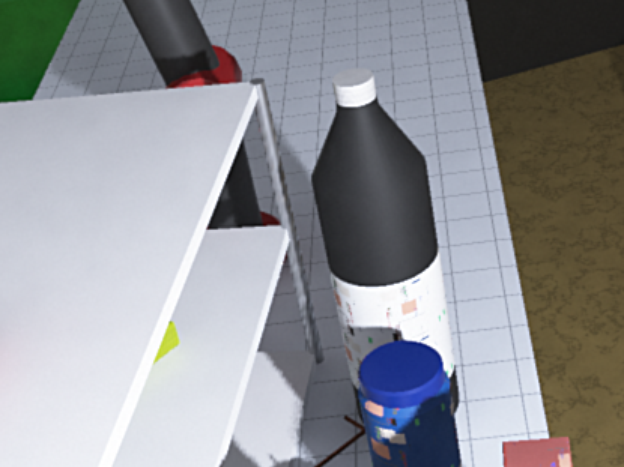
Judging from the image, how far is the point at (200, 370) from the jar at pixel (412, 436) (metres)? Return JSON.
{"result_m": 0.161}
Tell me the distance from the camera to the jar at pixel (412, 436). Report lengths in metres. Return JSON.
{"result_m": 0.871}
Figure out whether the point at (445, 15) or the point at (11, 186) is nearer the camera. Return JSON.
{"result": "point at (11, 186)"}
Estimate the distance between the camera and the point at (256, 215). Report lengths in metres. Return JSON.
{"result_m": 1.239}
